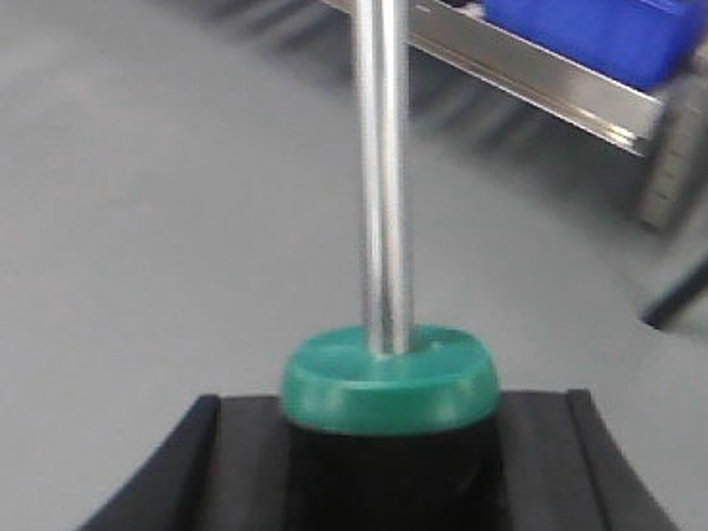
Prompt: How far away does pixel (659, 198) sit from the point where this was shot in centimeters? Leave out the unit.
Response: 170

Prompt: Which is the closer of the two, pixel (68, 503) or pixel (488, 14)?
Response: pixel (68, 503)

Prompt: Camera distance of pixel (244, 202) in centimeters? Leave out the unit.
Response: 174

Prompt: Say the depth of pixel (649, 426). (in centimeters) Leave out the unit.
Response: 147

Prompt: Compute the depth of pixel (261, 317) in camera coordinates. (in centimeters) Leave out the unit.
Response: 156

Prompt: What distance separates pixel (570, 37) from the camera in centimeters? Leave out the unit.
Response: 149

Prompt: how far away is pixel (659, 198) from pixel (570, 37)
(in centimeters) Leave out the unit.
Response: 38

